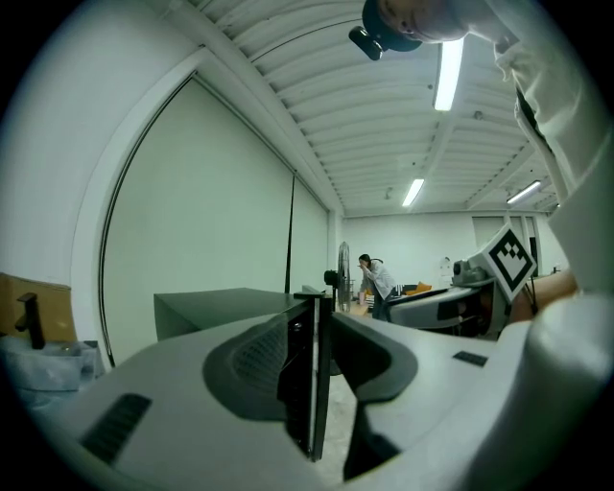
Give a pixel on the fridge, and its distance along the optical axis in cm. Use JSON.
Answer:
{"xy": [217, 306], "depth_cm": 29.2}

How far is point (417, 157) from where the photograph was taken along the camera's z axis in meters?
1.821

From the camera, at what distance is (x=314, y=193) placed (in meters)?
2.728

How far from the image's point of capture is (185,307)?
242mm

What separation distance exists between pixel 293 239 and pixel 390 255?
292.7cm

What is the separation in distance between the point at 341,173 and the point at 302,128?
3.835 ft

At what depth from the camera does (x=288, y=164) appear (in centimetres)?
187.7

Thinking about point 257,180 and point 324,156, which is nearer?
point 257,180

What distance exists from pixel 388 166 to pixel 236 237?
2611mm

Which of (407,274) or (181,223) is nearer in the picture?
(181,223)

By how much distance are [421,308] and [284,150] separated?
2.051 metres

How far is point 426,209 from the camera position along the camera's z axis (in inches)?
128.88

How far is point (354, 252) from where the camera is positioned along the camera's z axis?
392.2 centimetres

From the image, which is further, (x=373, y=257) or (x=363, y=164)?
(x=373, y=257)

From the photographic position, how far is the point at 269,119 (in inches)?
47.66

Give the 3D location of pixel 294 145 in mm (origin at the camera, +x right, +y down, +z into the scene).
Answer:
(-175, -1236, 1622)

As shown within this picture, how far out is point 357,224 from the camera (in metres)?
4.056

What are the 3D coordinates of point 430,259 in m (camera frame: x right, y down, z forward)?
(3.220, 0.440, 3.131)
